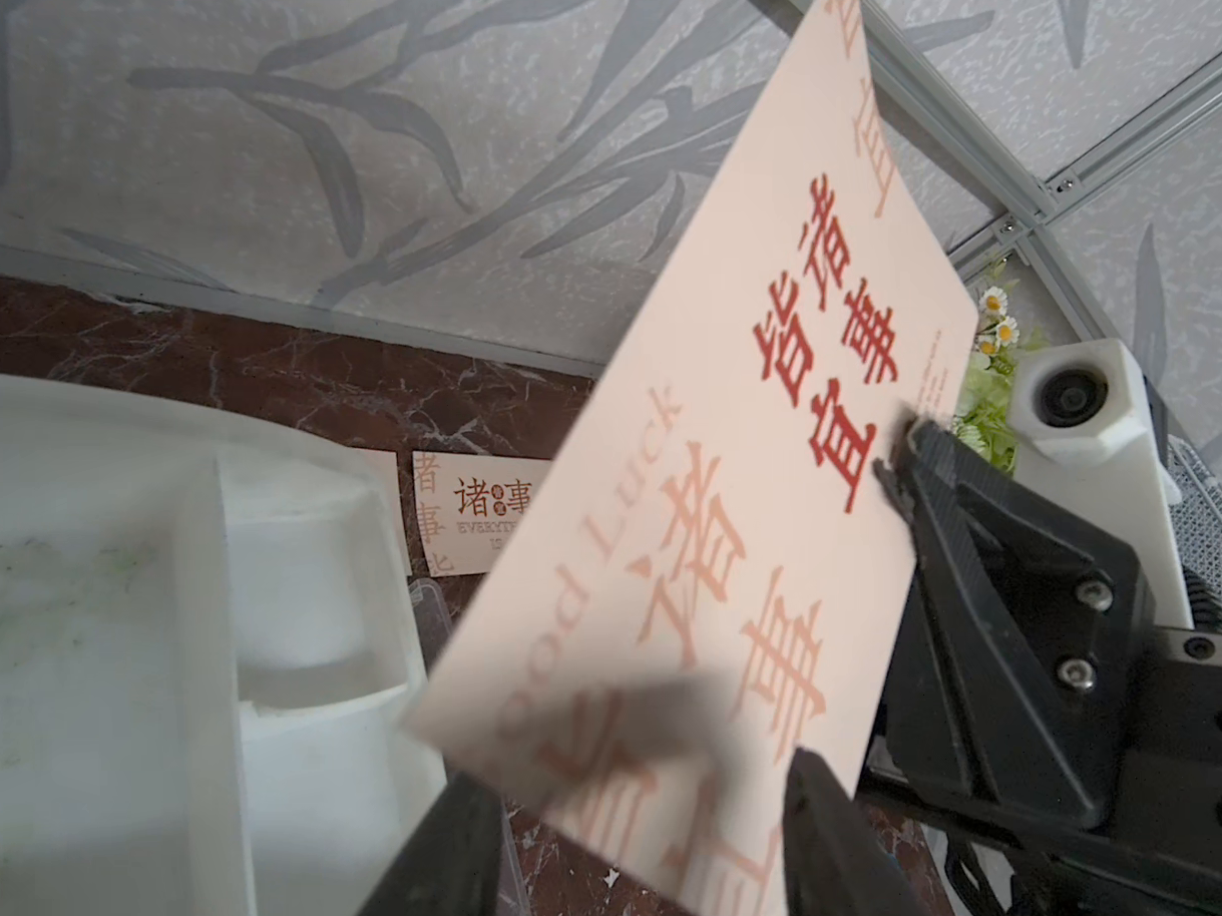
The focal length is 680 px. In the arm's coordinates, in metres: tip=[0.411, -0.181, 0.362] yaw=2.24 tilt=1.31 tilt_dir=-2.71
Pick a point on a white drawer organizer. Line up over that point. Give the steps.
White drawer organizer: at (53, 666)
Going straight down, the gripper lands at: (641, 787)
Offset right in the picture ~ -0.073 m
Offset up in the picture ~ 0.043 m
Picture right, in the arm's axes = (cos(yaw), sin(yaw)) = (cos(2.24), sin(2.24)) = (-0.620, 0.784)
Picture up, in the arm's axes = (-sin(yaw), cos(yaw)) = (-0.784, -0.620)
Move = offset right * picture right + offset up * picture up = -0.073 * (-0.620, 0.784) + 0.043 * (-0.784, -0.620) = (0.012, -0.084) m
New position = tip + move = (0.411, -0.181) + (0.012, -0.084) = (0.423, -0.265) m
Distance to move = sqrt(0.012**2 + (-0.084)**2) = 0.085 m
Lined up already (within 0.02 m)? 0.085 >= 0.02, so no
